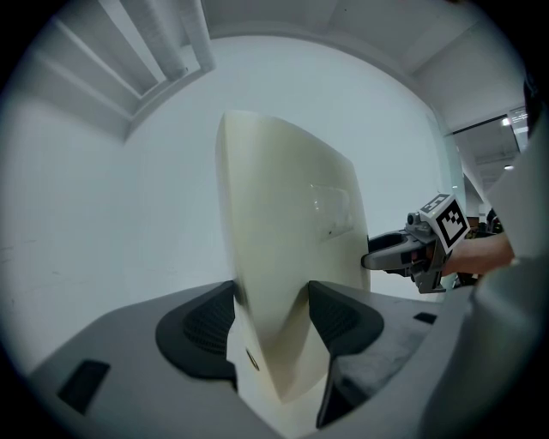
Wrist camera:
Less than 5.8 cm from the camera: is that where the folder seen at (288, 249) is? No
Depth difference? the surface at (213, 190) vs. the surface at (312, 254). About 39.4 cm
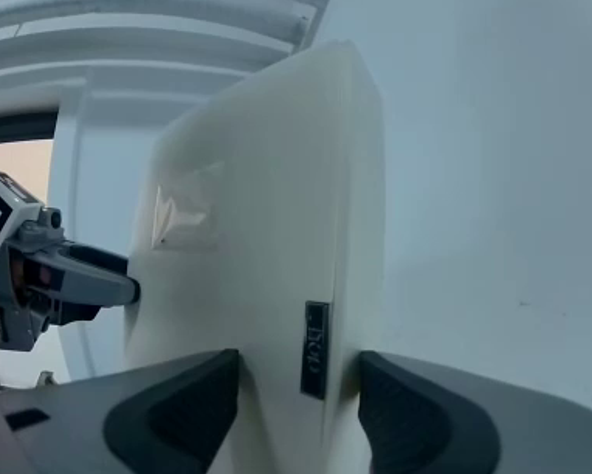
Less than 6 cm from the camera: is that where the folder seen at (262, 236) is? No
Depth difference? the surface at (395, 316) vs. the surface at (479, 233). About 15.4 cm
